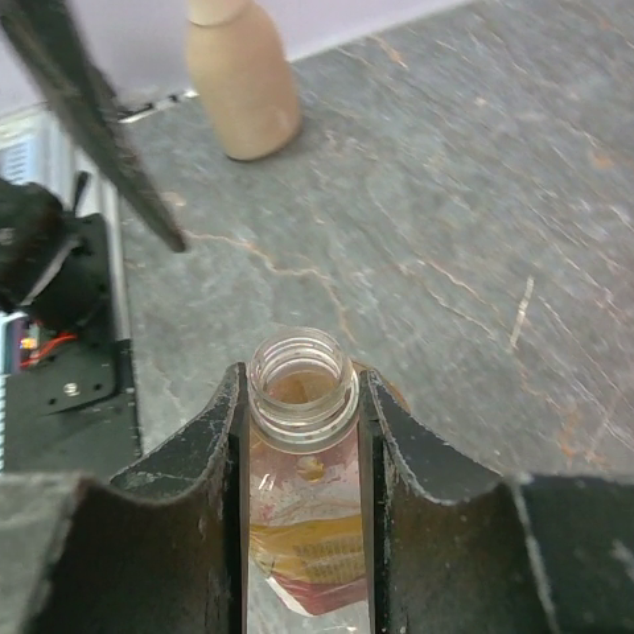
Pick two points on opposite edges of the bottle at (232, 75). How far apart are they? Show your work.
Real span ~ 8.2 cm
Opposite edges: (196, 88), (284, 58)
Span in pixels = sqrt((284 - 196)**2 + (88 - 58)**2) = 93 px
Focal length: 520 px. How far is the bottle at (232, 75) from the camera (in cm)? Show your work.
Depth = focal length * real span / span in pixels = 520 * 8.2 / 93 = 45.8 cm
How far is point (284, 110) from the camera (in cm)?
48.7
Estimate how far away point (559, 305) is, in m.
0.393
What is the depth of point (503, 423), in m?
0.362
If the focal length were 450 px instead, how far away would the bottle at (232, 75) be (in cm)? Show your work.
Depth = focal length * real span / span in pixels = 450 * 8.2 / 93 = 39.7 cm
